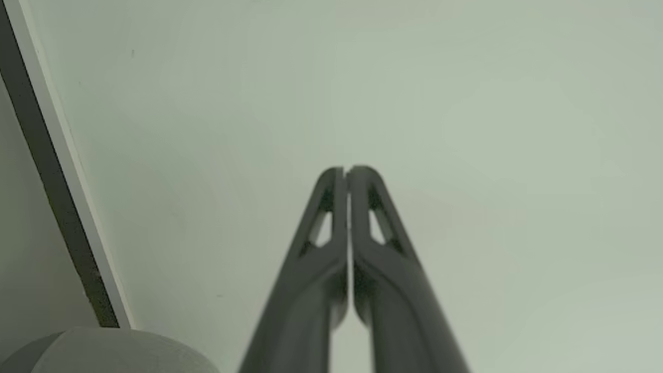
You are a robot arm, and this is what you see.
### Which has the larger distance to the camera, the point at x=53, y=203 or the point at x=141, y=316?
the point at x=141, y=316

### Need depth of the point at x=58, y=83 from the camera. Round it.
0.68 m

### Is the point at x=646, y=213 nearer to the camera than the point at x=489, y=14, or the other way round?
the point at x=489, y=14

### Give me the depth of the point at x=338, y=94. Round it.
0.67 m

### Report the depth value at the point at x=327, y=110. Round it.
0.69 m

